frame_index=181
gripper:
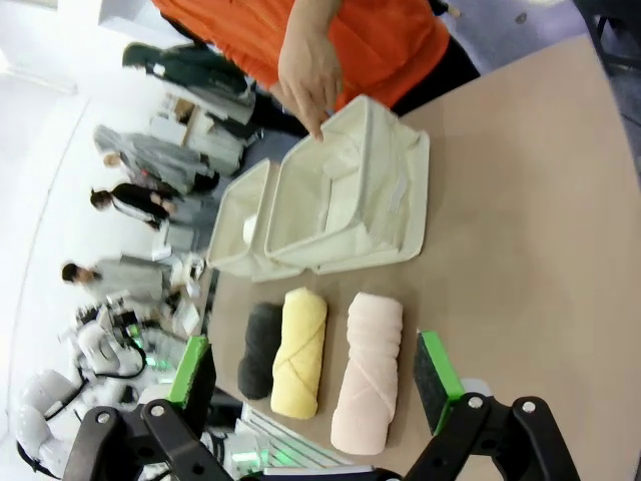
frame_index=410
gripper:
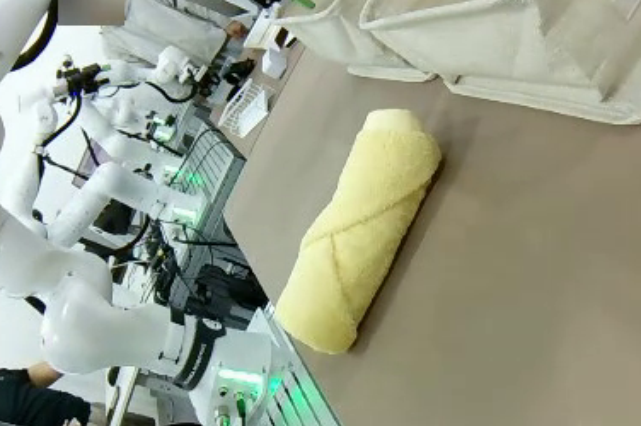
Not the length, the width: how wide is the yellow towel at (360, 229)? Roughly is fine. I'd put it at 76 mm.
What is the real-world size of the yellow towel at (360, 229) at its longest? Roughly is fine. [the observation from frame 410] 221 mm end to end.
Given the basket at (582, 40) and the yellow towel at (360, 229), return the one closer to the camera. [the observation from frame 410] The basket is closer to the camera.
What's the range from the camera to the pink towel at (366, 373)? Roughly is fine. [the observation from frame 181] Its depth is about 447 mm.
